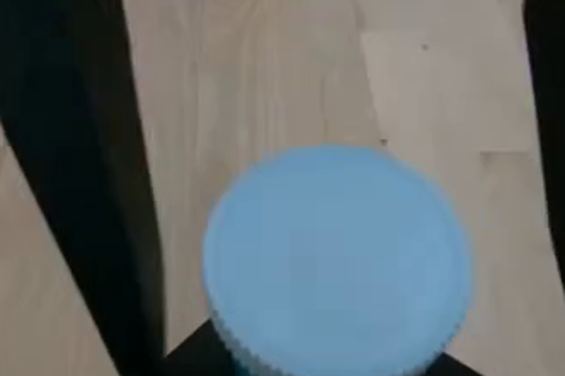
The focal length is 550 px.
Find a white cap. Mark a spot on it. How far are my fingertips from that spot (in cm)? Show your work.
Where the fingertips would meet: at (291, 330), depth ~ 10.9 cm
White cap: at (339, 279), depth ~ 5.1 cm
Ahead = object depth - fingertip depth = 5.1 - 10.9 = -5.8 cm
Right of the fingertips ~ -0.1 cm
Down from the fingertips ~ -1.5 cm
Distance = sqrt(ahead**2 + right**2 + down**2) = sqrt((-5.8)**2 + (-0.1)**2 + (-1.5)**2) = 6.0 cm
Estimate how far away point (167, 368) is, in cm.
7.8
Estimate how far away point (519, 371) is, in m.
0.210
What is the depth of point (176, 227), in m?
0.248
